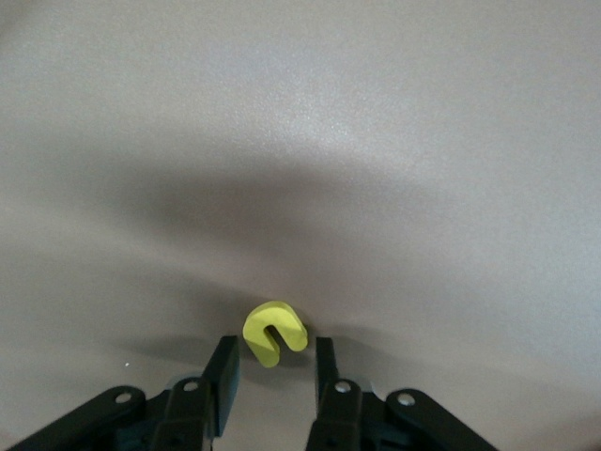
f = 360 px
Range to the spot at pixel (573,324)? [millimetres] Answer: around 165 mm
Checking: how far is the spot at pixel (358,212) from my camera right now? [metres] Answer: around 0.154 m
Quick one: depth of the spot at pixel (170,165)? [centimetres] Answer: around 15.0 cm
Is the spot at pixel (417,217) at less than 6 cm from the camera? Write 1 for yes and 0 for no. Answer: 0
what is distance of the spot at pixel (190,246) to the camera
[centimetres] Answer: around 15.5 cm
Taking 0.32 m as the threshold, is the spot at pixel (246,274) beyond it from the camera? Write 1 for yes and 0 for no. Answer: 0
